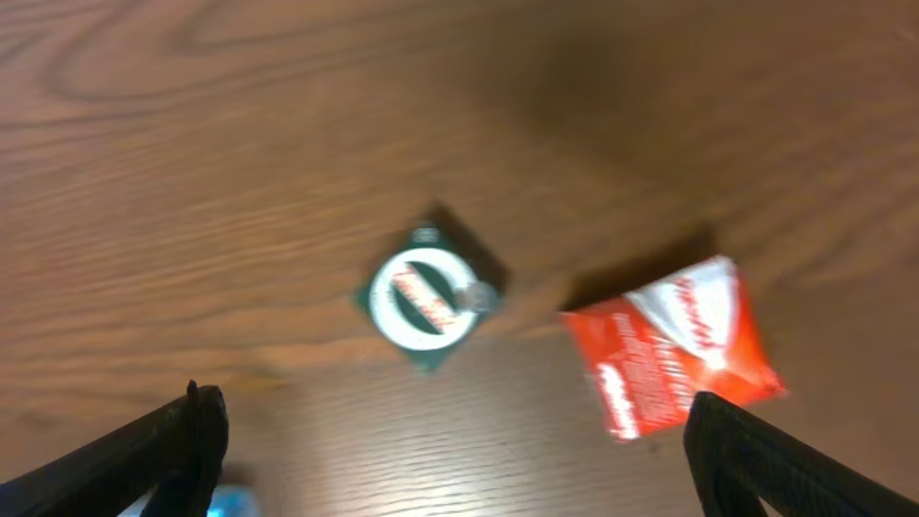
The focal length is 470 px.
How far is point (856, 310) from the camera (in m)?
0.25
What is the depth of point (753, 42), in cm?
26.5
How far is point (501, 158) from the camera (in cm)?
28.4
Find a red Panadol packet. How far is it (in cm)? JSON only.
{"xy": [668, 338], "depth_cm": 22.8}
